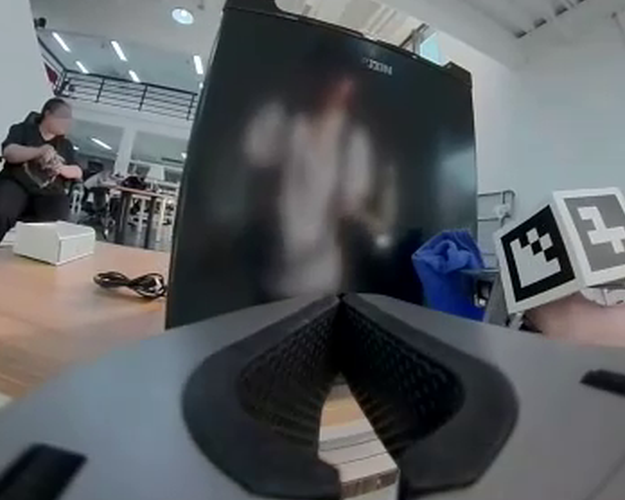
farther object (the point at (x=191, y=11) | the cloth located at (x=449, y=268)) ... The point at (x=191, y=11)
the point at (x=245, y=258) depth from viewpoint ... 0.284 metres
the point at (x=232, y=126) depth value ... 0.261 metres
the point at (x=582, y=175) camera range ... 1.511 metres
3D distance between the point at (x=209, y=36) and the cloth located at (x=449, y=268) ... 6.588 metres
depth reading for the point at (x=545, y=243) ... 0.150 metres
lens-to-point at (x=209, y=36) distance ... 4.466 metres
